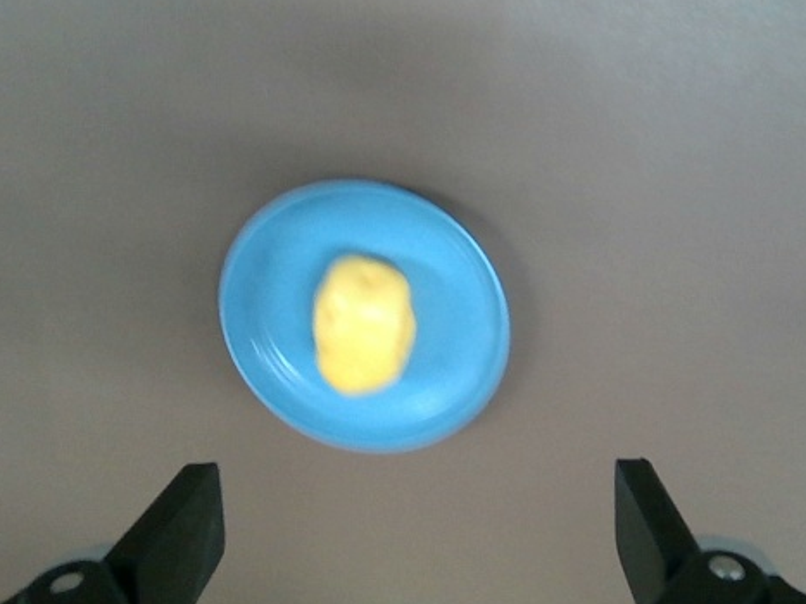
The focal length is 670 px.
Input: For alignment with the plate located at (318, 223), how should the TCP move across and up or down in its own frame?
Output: 8.5 centimeters left, 3.1 centimeters up.
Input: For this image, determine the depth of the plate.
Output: 45.3 centimeters.
